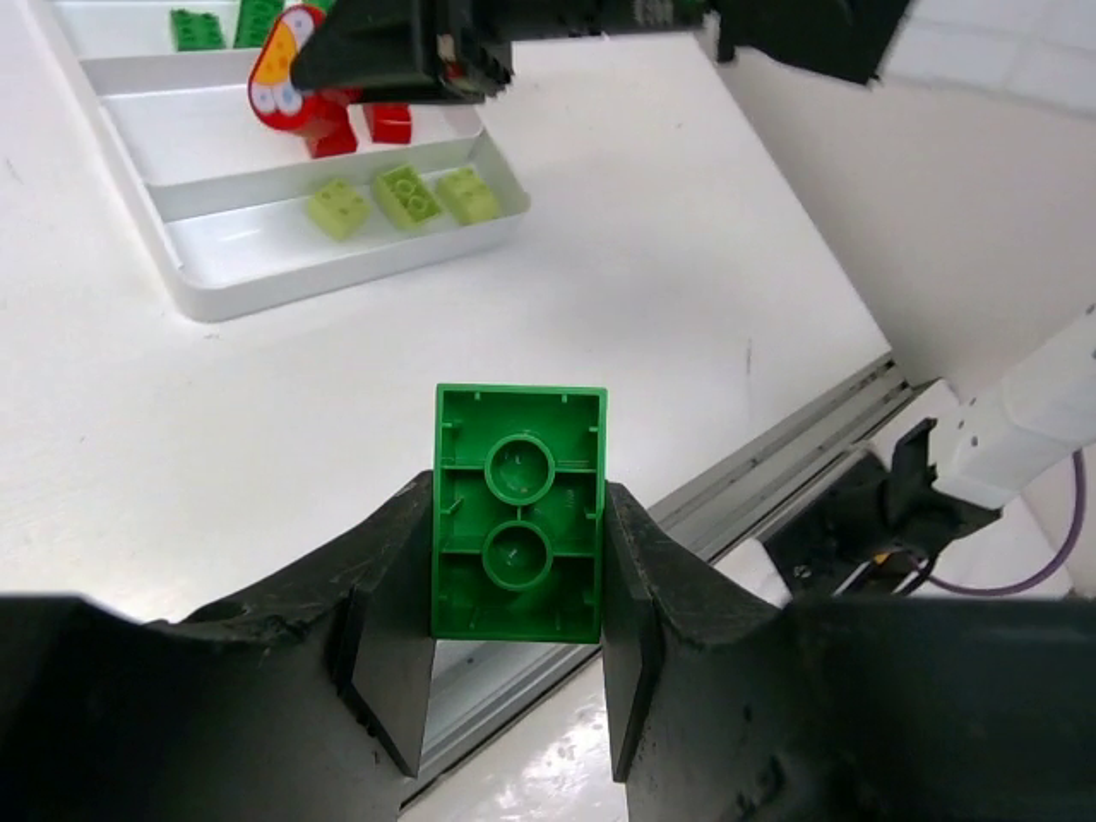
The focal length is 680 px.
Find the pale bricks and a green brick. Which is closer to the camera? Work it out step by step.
Pale bricks: at (405, 194), depth ~ 50.5 cm
Green brick: at (518, 538), depth ~ 12.9 cm
Comparison: 12.9 < 50.5
Closer: green brick
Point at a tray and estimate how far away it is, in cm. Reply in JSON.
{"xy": [214, 288], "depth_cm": 39.8}
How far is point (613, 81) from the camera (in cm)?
71.0
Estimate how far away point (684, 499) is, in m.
0.561
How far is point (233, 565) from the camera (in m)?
0.383
